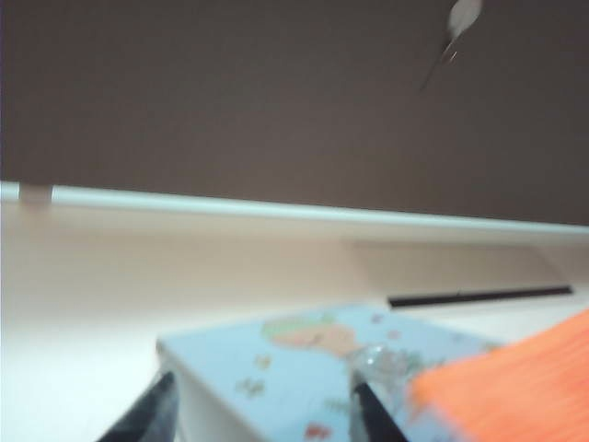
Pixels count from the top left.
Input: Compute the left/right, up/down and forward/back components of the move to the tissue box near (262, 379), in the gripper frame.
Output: left 1.4 centimetres; down 11.0 centimetres; forward 9.6 centimetres
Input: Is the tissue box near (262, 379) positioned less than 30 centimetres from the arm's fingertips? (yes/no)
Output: yes
